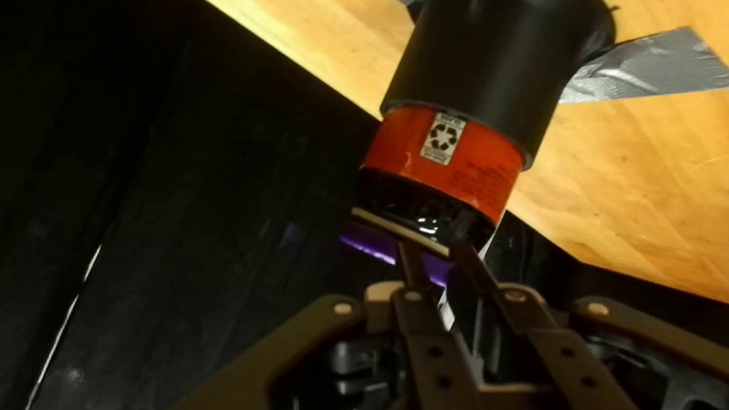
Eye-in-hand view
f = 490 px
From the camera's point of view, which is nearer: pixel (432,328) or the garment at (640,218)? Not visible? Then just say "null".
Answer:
null
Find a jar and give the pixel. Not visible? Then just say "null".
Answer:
(437,181)
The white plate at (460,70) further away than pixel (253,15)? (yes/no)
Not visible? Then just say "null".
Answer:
null
